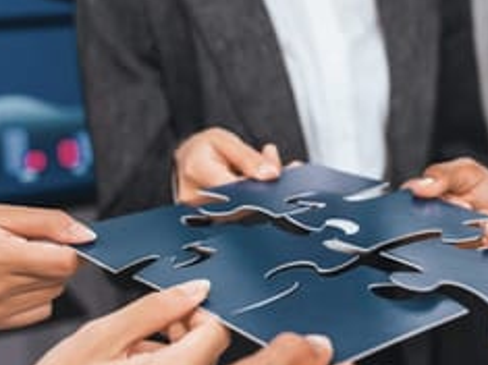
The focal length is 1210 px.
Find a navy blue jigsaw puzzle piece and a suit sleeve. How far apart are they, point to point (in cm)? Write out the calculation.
Navy blue jigsaw puzzle piece: at (345, 312), depth ≈ 75.9 cm
Suit sleeve: at (459, 142), depth ≈ 136.1 cm
Offset in the image plane ≈ 20.1 cm
Depth offset = 136.1 - 75.9 = 60.2 cm
Straight-line distance = √(offset in the image plane² + depth offset²) = √(20.1² + 60.2²) = 63.5 cm
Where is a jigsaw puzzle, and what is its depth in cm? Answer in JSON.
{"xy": [324, 260], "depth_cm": 80.6}
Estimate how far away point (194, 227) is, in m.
0.868
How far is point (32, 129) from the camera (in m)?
1.613
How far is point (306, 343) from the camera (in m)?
0.732
